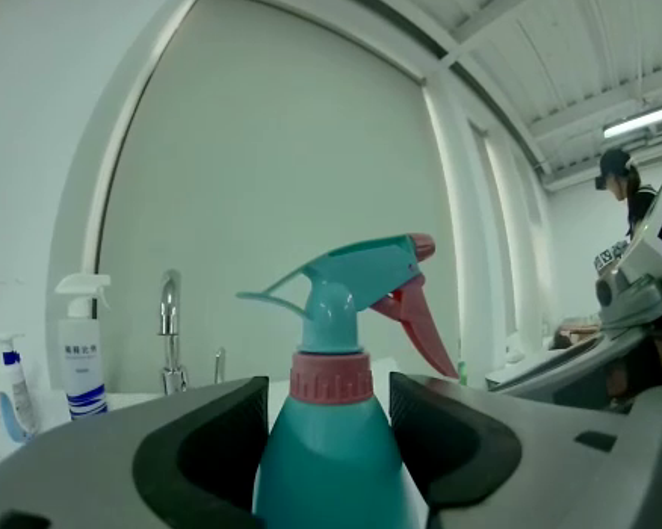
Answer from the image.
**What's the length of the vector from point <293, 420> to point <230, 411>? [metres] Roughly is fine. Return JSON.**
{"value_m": 0.03}

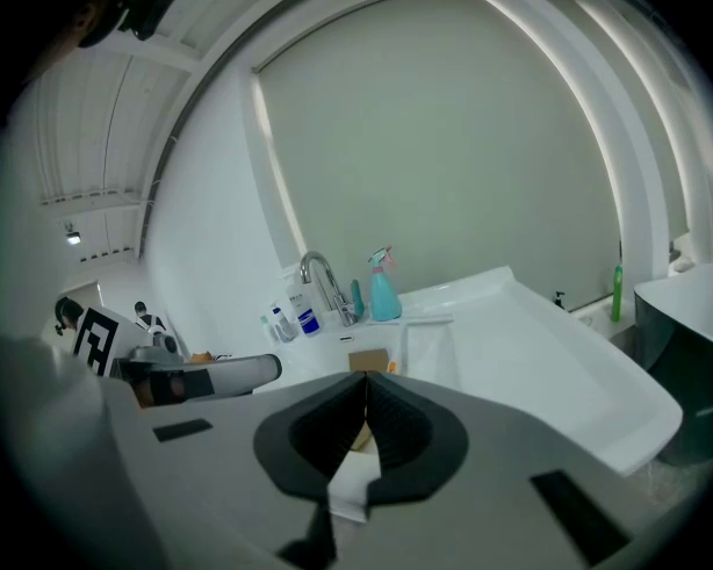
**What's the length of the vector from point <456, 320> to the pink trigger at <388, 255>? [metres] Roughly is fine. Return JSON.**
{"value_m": 0.25}

